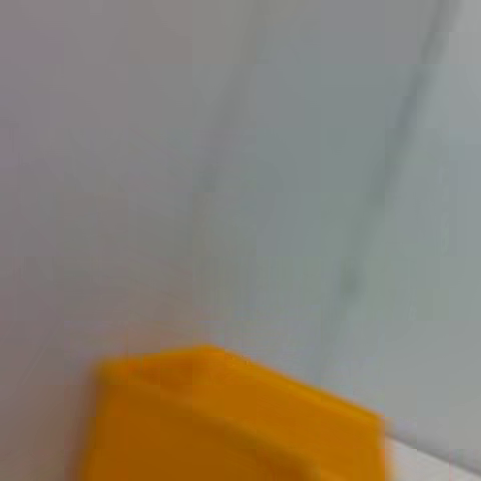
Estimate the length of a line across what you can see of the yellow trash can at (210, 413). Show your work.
True span ≈ 21.2 cm
Edge pixels: (96, 413), (371, 413)
Span in pixels = 371 - 96 = 275 px
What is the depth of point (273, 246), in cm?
58.5
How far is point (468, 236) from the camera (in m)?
0.820
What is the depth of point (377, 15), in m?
0.616
